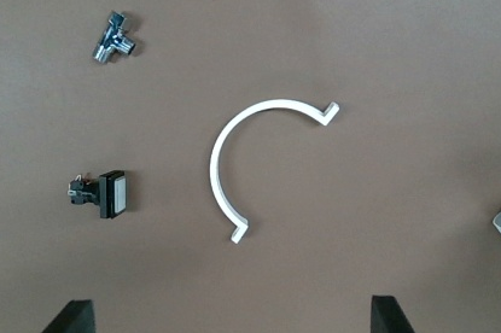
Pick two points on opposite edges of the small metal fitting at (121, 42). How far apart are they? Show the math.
Physical size ≈ 3.5 cm
Endpoints: (103, 35), (133, 48)
Apparent size = sqrt((133 - 103)^2 + (48 - 35)^2) = 33 px
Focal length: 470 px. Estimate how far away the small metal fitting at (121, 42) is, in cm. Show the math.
Depth = focal length * physical size / apparent size = 470 * 3.5 / 33 = 49.8 cm
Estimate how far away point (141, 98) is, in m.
0.541
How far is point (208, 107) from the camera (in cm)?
54.3
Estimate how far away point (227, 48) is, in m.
0.536
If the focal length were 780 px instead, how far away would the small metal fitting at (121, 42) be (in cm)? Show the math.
Depth = focal length * physical size / apparent size = 780 * 3.5 / 33 = 82.7 cm
